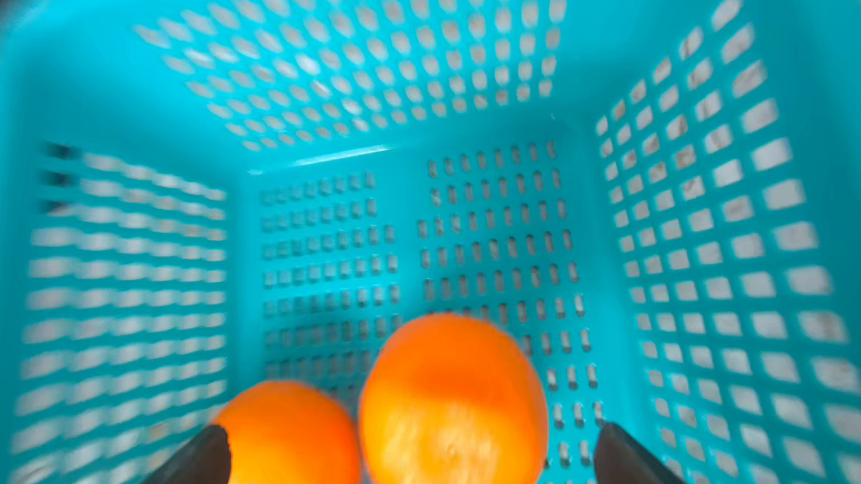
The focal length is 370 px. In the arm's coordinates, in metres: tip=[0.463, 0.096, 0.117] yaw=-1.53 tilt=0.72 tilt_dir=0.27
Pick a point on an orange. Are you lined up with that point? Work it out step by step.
Orange: pixel (451, 415)
Going straight down, the gripper lands at: (433, 416)
Error right in the image ≈ 0.006 m
Error up in the image ≈ 0.000 m
Image right, in the arm's axes = (cos(yaw), sin(yaw)) = (cos(-1.53), sin(-1.53)) = (0.041, -0.999)
Image up, in the arm's axes = (-sin(yaw), cos(yaw)) = (0.999, 0.041)
Move = error right × image right + error up × image up = 0.006 × (0.041, -0.999) + 0.000 × (0.999, 0.041) = (0.000, -0.006) m
New position = tip + move = (0.463, 0.096) + (0.000, -0.006) = (0.463, 0.090) m
Distance to move = √(0.000² + (-0.006)²) = 0.006 m
Lined up (within 0.02 m)? 0.006 < 0.02, so yes
